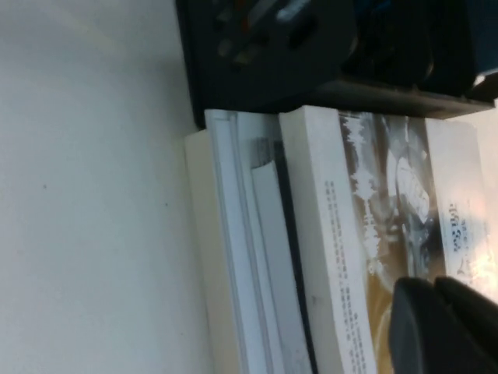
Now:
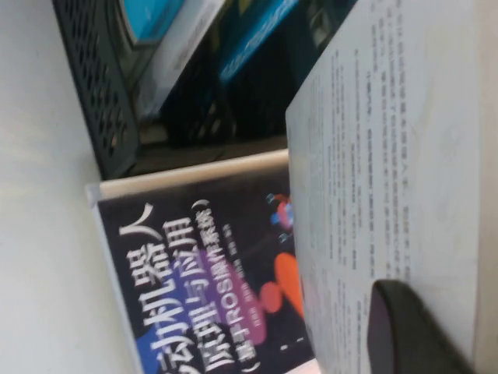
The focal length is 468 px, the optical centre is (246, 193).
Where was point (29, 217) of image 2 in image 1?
[96, 146]
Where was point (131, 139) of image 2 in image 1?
[337, 44]
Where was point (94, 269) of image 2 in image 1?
[183, 249]
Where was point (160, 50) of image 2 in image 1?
out of view
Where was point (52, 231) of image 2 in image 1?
[129, 176]
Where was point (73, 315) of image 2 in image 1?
[152, 326]
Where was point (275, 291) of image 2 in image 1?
hidden
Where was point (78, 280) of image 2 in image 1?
[161, 265]
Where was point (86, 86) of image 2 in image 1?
out of view
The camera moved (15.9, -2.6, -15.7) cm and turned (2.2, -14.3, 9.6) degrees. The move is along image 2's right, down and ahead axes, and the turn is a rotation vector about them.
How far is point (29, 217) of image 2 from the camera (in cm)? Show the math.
Same point in image 1: (96, 146)
Lens distortion: small
With the camera's turn undone = (96, 146) rotated by (-2.2, 14.3, -9.6) degrees = (213, 181)
Disparity in x = 213 - 29 = 184 px
Pixels from centre = 213 - 246 = -33 px
Depth = (focal length * move right - pixels from centre * move ahead) / disparity = (468 * 15.9 - (-33) * (-15.7)) / 184 = (7441.2 - 518.1) / 184 = 6923.1 / 184 = 37.6 cm
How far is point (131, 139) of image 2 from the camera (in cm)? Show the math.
Same point in image 1: (337, 44)
Lens distortion: small
With the camera's turn undone = (337, 44) rotated by (-2.2, 14.3, -9.6) degrees = (437, 29)
Disparity in x = 437 - 131 = 306 px
Pixels from centre = 437 - 246 = 191 px
Depth = (focal length * move right - pixels from centre * move ahead) / disparity = (468 * 15.9 - 191 * (-15.7)) / 306 = (7441.2 - (-2998.7)) / 306 = 10439.9 / 306 = 34.1 cm
